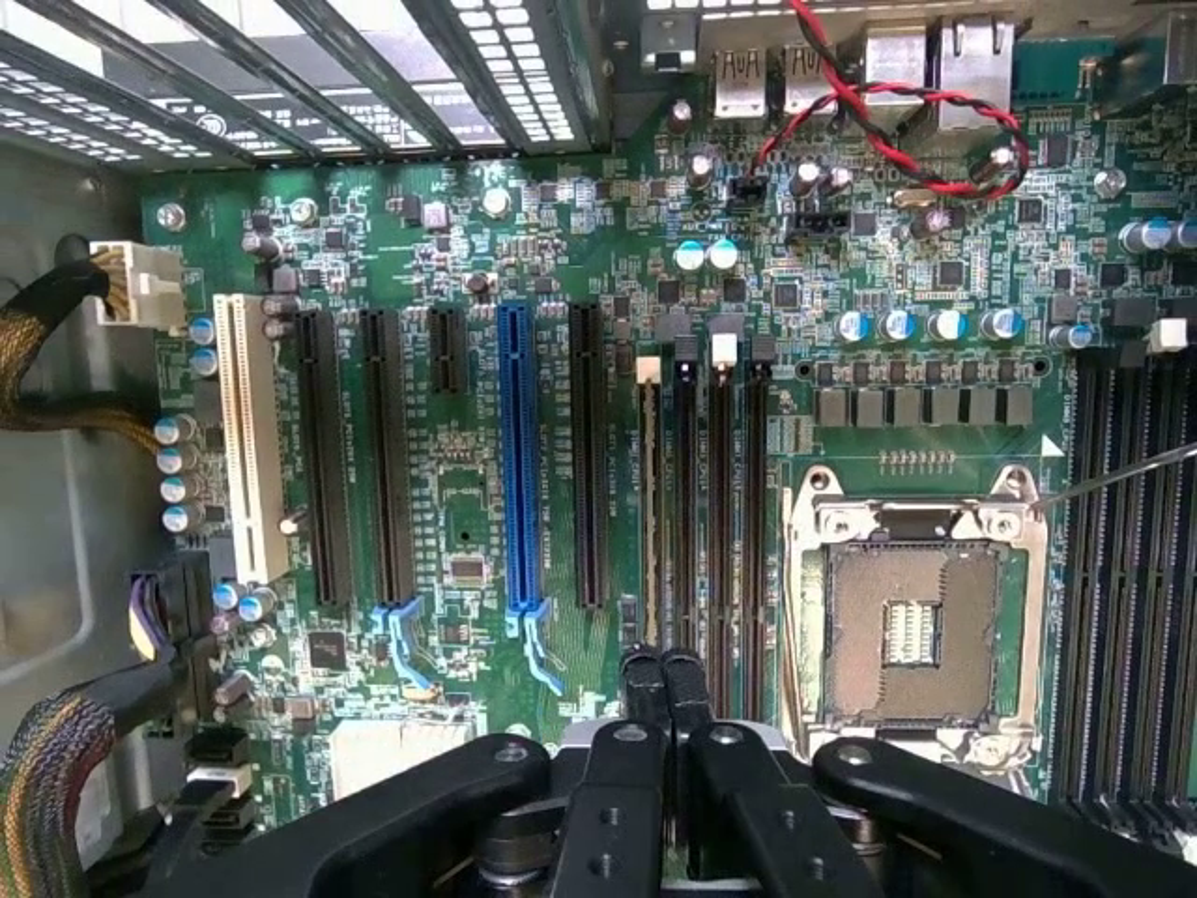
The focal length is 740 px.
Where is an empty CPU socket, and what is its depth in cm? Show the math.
Position in the image: (911, 608)
Edge pixels: (919, 496), (919, 730)
Size in pixels = 730 - 496 = 234 px
Actual size ≈ 7.2 cm
Distance from the camera = focal length × actual size / size in pixels = 740 × 7.2 / 234 = 22.8 cm
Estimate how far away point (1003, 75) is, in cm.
17.2
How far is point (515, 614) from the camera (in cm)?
21.7
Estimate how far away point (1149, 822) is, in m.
0.214
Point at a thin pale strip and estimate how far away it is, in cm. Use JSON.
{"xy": [651, 507], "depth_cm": 21.7}
